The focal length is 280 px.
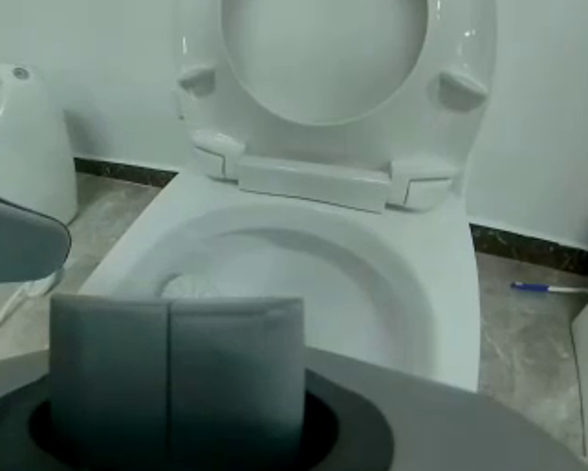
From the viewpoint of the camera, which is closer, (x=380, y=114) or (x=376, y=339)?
(x=380, y=114)

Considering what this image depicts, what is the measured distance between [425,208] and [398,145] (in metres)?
0.076

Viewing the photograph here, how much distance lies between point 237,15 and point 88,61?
2.618 feet

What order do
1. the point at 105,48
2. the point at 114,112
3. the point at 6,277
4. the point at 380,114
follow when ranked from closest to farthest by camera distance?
the point at 6,277, the point at 380,114, the point at 105,48, the point at 114,112

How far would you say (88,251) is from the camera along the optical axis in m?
0.735

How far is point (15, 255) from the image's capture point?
0.063 m

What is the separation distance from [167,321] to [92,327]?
0.018 metres

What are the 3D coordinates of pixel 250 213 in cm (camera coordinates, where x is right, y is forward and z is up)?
(-5.3, 34.1, 2.7)

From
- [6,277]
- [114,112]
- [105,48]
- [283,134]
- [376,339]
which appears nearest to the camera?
[6,277]

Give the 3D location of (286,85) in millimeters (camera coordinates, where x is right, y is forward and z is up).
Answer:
(0, 313, 179)

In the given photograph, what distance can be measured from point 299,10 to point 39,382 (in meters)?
0.389

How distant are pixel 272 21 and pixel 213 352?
0.357 metres

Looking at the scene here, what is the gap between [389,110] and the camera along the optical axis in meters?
0.274

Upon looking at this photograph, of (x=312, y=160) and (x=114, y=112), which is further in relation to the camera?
(x=114, y=112)

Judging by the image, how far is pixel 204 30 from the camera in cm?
25.6

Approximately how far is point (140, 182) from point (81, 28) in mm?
640

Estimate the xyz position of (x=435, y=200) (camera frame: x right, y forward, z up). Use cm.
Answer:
(15.9, 31.9, 3.5)

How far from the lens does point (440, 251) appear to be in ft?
0.973

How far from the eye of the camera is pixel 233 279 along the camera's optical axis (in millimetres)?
416

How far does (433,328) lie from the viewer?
23.8 cm

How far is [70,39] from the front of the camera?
0.585 m

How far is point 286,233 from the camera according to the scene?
37.0 cm
